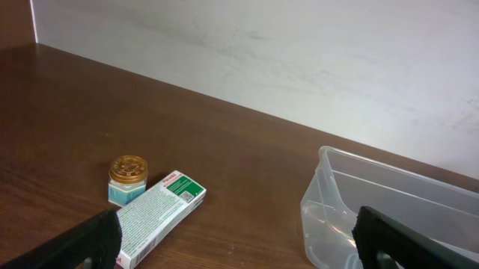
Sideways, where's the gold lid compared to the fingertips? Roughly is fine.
left by 0.12 m
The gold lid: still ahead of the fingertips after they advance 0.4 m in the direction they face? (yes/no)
no
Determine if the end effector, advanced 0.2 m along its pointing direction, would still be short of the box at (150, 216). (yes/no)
no
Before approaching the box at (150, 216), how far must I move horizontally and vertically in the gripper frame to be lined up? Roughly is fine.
left by 0.09 m, then down by 0.11 m
